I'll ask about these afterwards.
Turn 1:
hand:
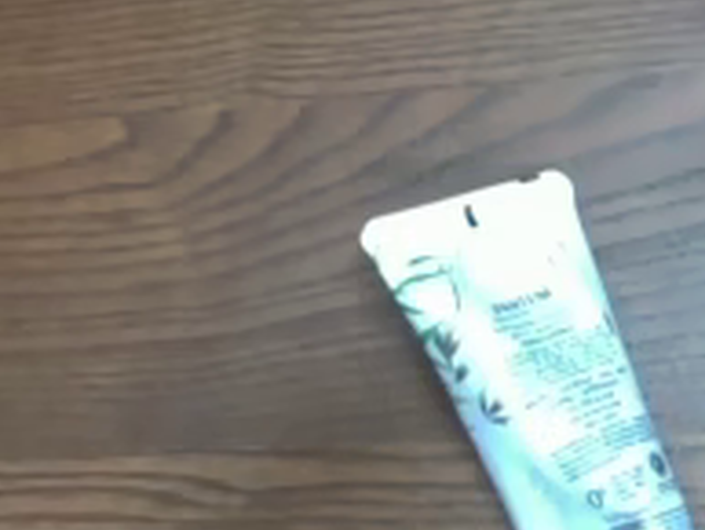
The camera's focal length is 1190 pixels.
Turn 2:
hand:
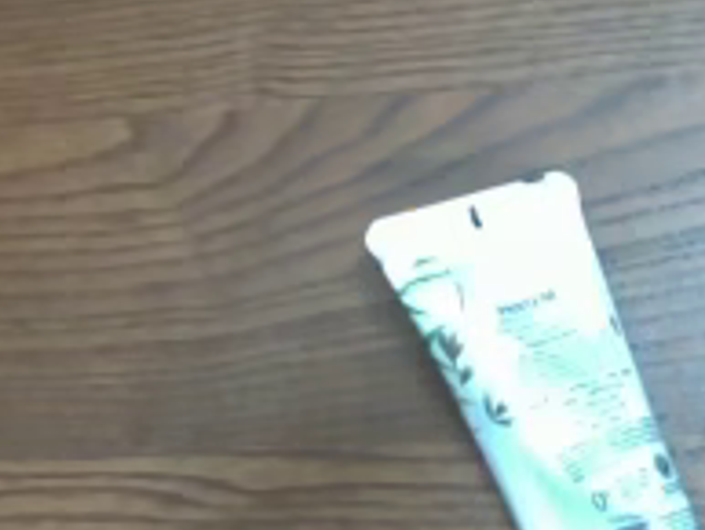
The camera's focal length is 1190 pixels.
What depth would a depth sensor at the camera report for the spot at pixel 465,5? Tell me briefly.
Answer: Roughly 41.6 cm.
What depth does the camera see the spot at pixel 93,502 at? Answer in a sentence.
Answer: Its depth is about 41.7 cm.
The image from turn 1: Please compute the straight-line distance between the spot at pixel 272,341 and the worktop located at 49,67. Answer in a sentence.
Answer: They're about 13.4 cm apart.
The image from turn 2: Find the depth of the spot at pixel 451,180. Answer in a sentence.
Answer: Its depth is about 40.9 cm.
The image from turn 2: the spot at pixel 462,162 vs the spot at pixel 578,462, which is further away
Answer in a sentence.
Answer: The spot at pixel 462,162, it's more distant.
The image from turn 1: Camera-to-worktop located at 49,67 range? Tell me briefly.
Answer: Maybe 44.0 cm.
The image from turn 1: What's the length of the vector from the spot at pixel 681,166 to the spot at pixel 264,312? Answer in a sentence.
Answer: I get 14.8 cm.
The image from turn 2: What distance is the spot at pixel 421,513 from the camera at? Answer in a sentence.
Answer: I'd estimate 39.7 cm.
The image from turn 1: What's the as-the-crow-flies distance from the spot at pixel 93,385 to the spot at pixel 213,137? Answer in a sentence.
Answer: The distance is about 9.9 cm.
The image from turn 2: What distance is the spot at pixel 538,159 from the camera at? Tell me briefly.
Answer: Roughly 40.5 cm.
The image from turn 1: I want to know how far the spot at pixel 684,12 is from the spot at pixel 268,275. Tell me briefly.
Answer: Roughly 16.6 cm in a straight line.
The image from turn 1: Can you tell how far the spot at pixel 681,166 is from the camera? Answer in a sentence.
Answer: The spot at pixel 681,166 sits about 39.7 cm away.
